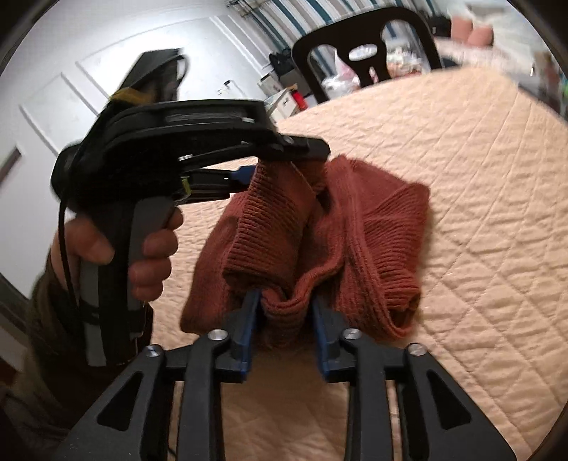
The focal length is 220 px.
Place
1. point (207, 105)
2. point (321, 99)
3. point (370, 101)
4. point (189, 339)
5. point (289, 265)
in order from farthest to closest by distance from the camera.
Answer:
point (321, 99)
point (370, 101)
point (189, 339)
point (289, 265)
point (207, 105)

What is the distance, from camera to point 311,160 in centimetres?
14.4

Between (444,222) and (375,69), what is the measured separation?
51.1 cm

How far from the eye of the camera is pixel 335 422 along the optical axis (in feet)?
0.310

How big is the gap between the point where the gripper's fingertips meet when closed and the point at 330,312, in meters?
0.039

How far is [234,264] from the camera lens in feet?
0.377

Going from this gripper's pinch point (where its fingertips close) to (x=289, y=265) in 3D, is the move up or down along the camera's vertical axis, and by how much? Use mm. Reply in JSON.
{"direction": "up", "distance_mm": 20}

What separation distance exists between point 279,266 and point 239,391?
4.53 inches

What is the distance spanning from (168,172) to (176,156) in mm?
12

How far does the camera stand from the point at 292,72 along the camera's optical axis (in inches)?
110.43

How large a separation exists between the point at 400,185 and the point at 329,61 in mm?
4062

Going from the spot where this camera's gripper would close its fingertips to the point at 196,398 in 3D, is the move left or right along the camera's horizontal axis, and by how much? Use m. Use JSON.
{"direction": "left", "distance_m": 0.026}

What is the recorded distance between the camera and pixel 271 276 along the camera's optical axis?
12.0 cm

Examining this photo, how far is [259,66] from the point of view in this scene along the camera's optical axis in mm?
2646

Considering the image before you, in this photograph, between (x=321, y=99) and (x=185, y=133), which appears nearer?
(x=185, y=133)

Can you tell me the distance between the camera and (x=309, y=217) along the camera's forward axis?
0.493ft

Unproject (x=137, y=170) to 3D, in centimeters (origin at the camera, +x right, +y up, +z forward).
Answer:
(-6.8, 3.2, 8.3)

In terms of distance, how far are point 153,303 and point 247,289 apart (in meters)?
0.289

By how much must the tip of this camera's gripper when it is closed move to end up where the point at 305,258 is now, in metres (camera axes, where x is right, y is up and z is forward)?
(0.014, 0.024, 0.008)

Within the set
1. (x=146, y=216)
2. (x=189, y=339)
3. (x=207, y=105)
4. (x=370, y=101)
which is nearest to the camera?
(x=207, y=105)

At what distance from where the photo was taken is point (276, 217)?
0.429 feet

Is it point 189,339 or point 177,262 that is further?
point 177,262

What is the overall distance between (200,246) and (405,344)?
30.4 centimetres

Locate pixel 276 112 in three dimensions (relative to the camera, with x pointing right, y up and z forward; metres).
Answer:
(-0.066, 1.436, 2.205)

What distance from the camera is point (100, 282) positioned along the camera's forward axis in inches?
3.41

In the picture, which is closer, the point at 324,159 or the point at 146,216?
the point at 146,216

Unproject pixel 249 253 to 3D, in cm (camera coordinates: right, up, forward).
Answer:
(-1.8, -0.8, 11.9)
